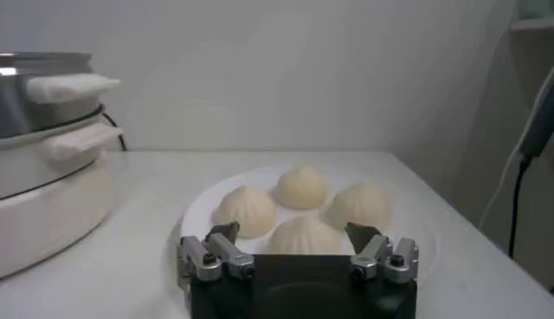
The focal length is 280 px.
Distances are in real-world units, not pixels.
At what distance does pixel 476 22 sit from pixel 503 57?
3.73 inches

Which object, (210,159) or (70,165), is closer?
(70,165)

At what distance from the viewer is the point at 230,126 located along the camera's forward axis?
1.944 feet

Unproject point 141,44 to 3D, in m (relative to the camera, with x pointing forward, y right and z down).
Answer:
(0.535, -0.264, -0.220)

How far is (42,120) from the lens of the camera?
0.286 meters

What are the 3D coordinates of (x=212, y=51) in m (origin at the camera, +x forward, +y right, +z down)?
(0.539, -0.129, -0.208)

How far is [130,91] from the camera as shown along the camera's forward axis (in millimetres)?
562

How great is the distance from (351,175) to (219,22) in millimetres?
372

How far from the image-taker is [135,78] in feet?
1.816

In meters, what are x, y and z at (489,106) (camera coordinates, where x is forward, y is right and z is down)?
(0.591, 0.440, -0.115)

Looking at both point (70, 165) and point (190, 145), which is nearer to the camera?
point (70, 165)

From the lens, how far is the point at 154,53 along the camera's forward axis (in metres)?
0.540

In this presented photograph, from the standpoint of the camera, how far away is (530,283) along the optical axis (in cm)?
30.6

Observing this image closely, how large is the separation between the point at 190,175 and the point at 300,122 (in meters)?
0.244

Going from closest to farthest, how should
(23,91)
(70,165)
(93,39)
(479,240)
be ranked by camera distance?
(23,91) → (70,165) → (479,240) → (93,39)

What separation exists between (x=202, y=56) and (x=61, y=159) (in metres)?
0.324

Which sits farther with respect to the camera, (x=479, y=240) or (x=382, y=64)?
(x=382, y=64)

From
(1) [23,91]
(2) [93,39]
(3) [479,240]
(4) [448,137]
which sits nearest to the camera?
(1) [23,91]

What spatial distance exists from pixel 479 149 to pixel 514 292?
42.3cm

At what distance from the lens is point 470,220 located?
701mm

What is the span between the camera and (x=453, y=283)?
0.984 feet

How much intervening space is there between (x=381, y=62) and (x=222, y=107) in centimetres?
32.8

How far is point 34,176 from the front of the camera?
0.286 m
